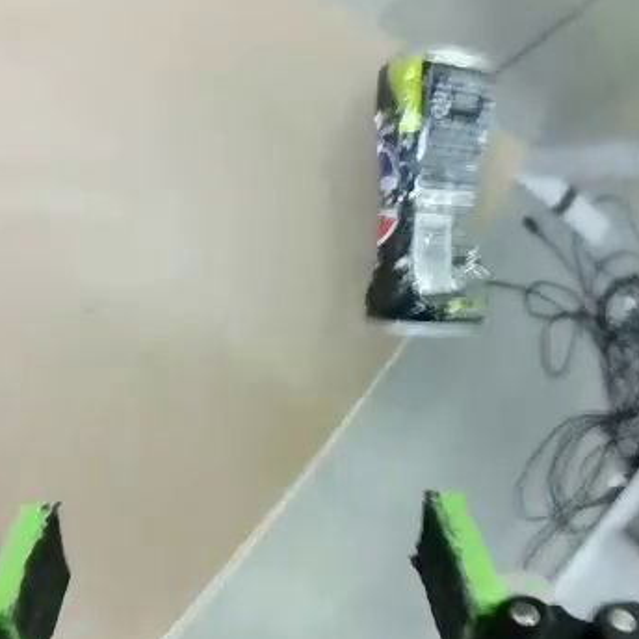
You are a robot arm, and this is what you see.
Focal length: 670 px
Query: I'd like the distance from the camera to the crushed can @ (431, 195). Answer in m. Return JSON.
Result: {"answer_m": 0.25}
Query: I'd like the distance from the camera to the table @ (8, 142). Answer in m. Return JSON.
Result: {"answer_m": 0.29}
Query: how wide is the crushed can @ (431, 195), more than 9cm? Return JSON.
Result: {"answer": false}
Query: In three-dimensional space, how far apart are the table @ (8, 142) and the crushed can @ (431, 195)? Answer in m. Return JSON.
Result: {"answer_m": 0.19}
